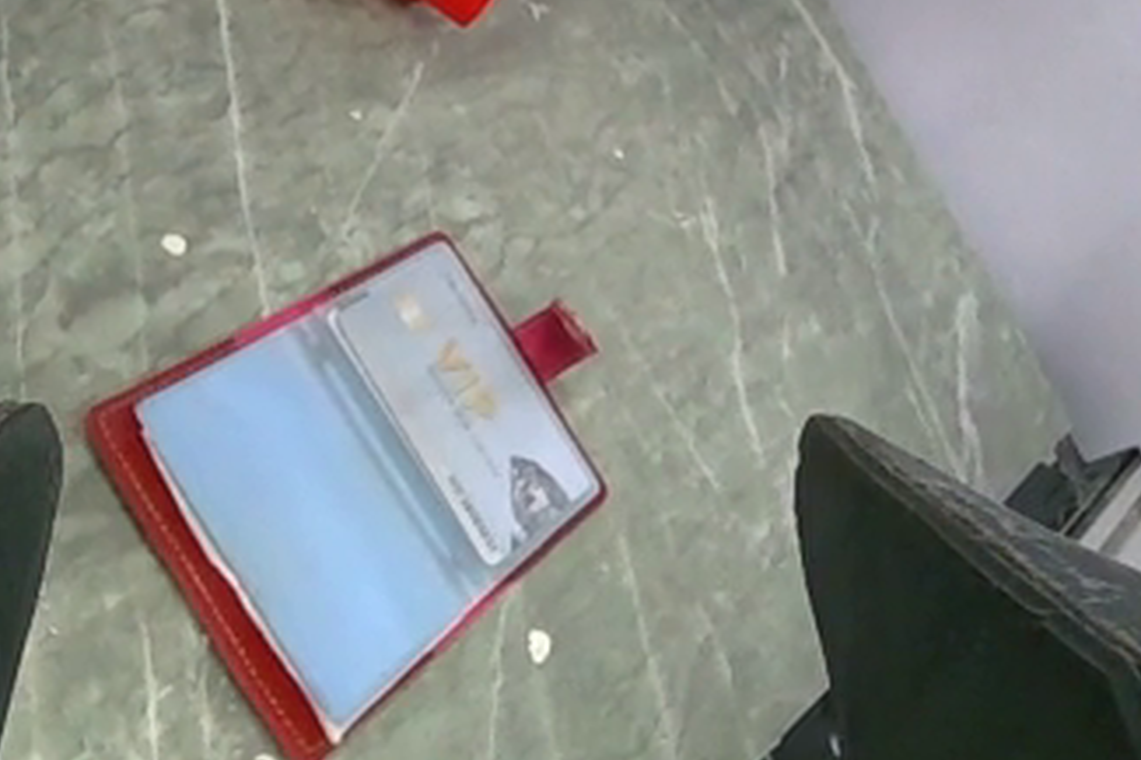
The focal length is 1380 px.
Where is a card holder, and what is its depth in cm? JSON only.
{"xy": [551, 337], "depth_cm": 45.4}
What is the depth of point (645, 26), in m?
0.611
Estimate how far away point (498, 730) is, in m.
0.384
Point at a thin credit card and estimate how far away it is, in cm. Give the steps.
Position in the image: (425, 337)
Edges: (382, 274), (552, 531)
Span in pixels = sqrt((552 - 382)^2 + (531 - 274)^2) = 308 px
Actual span ≈ 9.2 cm
Depth = focal length * actual span / span in pixels = 1380 * 9.2 / 308 = 41.2 cm
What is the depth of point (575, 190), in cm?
52.1
